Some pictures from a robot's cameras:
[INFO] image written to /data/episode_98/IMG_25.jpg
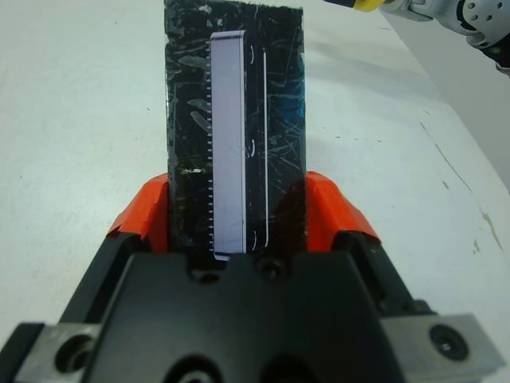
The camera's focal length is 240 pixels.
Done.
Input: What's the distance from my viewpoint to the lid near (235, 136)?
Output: 10.3 centimeters.
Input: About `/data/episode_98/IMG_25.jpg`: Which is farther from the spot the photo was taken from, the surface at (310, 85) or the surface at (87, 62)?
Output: The surface at (310, 85).
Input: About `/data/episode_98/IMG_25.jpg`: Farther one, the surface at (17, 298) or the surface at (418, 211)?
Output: The surface at (418, 211).
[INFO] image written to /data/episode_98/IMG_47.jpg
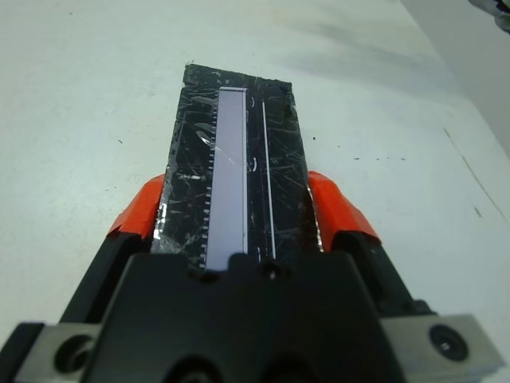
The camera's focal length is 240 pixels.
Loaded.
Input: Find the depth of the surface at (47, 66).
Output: 16.7 centimeters.
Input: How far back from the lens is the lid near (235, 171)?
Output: 11.0 centimeters.
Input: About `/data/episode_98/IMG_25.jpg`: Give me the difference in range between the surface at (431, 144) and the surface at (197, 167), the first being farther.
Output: 9.9 centimeters.
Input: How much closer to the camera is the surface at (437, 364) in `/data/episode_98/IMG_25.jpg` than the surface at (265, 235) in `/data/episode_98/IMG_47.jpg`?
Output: 5.4 centimeters.
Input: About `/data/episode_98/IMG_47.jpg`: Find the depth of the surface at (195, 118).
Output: 12.2 centimeters.
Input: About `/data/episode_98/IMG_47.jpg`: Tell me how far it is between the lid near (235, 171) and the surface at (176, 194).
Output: 2.9 centimeters.
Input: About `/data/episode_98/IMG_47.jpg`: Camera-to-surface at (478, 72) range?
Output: 26.0 centimeters.
